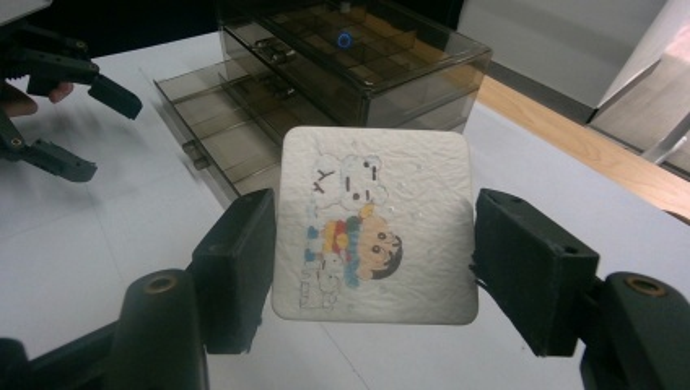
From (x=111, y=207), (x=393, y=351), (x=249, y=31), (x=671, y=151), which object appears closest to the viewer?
(x=393, y=351)

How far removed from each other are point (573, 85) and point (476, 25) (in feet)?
1.62

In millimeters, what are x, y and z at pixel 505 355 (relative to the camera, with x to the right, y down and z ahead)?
(99, 99, 216)

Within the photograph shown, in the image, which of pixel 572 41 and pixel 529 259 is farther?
pixel 572 41

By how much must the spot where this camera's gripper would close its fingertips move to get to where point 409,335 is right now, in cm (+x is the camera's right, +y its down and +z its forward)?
(3.2, 8.2, 10.9)

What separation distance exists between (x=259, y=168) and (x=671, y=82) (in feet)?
7.36

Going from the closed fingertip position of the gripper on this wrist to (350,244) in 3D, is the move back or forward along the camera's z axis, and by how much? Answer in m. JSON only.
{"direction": "back", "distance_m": 0.024}

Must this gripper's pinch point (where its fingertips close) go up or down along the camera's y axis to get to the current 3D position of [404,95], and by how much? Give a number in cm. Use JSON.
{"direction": "up", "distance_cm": 7.4}

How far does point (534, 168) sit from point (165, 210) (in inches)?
12.95

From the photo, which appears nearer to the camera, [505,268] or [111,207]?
[505,268]

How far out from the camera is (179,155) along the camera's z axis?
32.3 centimetres

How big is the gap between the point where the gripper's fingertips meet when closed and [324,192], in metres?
0.03

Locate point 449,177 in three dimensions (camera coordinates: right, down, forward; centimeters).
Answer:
(2.8, -0.4, 9.5)

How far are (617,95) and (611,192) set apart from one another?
1.57 metres

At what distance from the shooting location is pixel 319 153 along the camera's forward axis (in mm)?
95

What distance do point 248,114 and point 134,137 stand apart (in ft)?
0.36

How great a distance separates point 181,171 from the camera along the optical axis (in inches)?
12.18

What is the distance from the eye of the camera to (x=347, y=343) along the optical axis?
0.711 ft

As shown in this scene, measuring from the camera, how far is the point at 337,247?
8.9cm

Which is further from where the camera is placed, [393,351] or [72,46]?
[72,46]

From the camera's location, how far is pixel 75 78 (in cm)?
28.7

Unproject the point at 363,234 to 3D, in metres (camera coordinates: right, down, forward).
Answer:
(0.005, 0.010, 0.089)

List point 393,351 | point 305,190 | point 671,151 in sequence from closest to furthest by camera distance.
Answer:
point 305,190
point 393,351
point 671,151

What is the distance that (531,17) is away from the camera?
1.40 m

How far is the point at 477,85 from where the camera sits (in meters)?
0.29

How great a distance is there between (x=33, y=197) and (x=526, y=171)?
42.2 cm

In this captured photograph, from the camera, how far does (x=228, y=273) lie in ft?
0.22
